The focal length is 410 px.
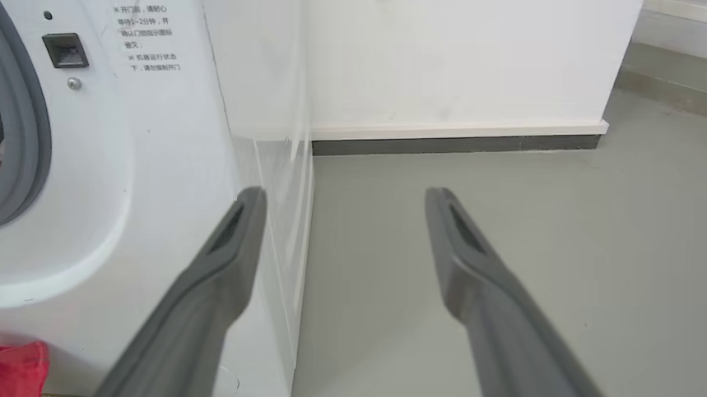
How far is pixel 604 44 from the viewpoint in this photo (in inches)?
31.85

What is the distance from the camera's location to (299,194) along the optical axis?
638 mm

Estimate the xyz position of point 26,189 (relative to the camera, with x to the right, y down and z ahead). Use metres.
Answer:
(-0.269, -0.007, 0.319)

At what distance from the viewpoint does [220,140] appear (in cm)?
27.2

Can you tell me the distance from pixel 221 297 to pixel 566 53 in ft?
3.052

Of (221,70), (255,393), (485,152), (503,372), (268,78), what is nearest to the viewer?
(503,372)

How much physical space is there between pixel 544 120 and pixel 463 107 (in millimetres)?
191

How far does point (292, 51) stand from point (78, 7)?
38.0cm

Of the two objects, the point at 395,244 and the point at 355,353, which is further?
the point at 395,244

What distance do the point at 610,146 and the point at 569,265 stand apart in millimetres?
445

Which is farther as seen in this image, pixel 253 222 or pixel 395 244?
pixel 395 244

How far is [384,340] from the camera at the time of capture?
2.061 ft

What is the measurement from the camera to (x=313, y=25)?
800 mm

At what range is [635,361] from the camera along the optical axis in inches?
23.23

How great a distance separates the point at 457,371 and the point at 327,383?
0.601ft

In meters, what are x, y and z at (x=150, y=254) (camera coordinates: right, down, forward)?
(-0.174, 0.048, 0.342)

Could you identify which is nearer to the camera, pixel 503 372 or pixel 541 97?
pixel 503 372

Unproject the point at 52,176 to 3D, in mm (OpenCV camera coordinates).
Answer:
(-244, -18, 315)

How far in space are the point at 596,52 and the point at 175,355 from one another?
0.973 m

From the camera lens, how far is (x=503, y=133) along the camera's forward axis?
93.8 centimetres

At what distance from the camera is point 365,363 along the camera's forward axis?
0.600 m

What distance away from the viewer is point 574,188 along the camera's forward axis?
2.888 ft

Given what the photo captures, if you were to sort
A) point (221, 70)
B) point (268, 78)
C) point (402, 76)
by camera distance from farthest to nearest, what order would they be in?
point (402, 76)
point (268, 78)
point (221, 70)
